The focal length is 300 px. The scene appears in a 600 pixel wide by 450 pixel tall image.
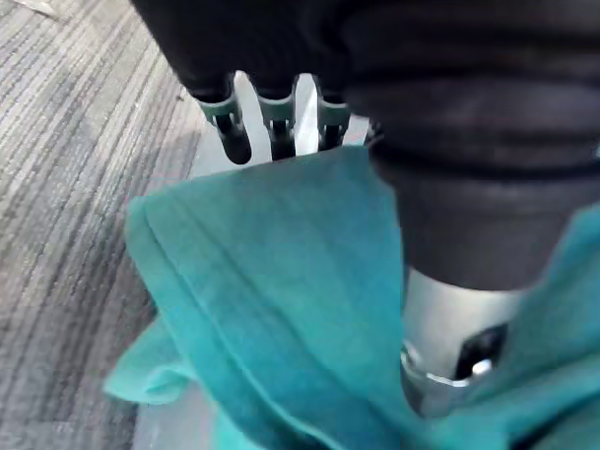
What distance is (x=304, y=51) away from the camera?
0.063m

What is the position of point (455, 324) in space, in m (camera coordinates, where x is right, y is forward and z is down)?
(0.033, 0.062, 0.021)

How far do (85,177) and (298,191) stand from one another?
0.183 m

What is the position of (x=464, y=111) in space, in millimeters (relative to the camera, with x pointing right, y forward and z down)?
(24, 44, -17)

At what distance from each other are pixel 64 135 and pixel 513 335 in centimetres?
31.2

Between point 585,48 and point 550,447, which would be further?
point 550,447

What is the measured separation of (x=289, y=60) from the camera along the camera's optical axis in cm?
6.7

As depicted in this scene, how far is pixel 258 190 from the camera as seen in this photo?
154 millimetres

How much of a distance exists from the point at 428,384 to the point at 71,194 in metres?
0.255

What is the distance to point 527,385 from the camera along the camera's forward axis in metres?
0.102

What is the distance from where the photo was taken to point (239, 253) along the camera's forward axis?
138 mm

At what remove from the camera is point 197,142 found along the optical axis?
12.62 inches

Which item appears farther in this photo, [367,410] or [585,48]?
[367,410]

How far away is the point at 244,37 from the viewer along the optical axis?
0.065 meters

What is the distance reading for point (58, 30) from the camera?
26.8 centimetres

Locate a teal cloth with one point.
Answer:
(285, 315)

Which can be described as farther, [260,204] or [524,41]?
[260,204]

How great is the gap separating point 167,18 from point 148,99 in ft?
0.897
